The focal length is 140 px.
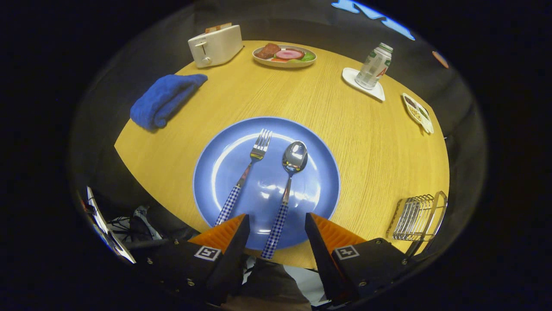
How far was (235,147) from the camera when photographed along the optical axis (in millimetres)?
211

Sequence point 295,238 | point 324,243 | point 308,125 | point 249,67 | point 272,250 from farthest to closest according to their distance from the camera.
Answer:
1. point 249,67
2. point 308,125
3. point 295,238
4. point 272,250
5. point 324,243

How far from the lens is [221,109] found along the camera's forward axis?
250 millimetres

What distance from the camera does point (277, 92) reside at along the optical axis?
26.9cm

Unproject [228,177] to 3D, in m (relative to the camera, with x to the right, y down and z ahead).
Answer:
(-0.073, 0.027, 0.197)

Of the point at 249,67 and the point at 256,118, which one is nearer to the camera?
the point at 256,118

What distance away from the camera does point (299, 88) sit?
277 millimetres

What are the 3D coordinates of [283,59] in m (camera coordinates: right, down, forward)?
(0.015, -0.330, 0.302)

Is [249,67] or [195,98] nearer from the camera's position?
[195,98]

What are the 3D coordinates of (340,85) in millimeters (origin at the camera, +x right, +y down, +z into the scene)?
(160, -226, 291)

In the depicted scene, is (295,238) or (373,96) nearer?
(295,238)

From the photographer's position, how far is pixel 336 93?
0.910 ft

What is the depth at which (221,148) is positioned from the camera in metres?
0.204

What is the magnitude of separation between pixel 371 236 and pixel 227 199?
0.804 feet

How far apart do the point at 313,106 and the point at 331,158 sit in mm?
138

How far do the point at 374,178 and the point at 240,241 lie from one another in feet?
0.770

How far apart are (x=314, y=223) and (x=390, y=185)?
19.4 centimetres

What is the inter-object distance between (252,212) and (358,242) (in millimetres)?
144

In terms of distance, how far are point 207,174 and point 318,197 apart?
0.542 ft

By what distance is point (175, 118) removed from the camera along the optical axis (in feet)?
0.804

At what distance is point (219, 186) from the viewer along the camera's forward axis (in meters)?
0.191

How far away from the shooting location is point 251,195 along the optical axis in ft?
0.630

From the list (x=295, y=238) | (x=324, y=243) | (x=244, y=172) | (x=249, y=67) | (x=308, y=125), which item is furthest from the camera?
(x=249, y=67)
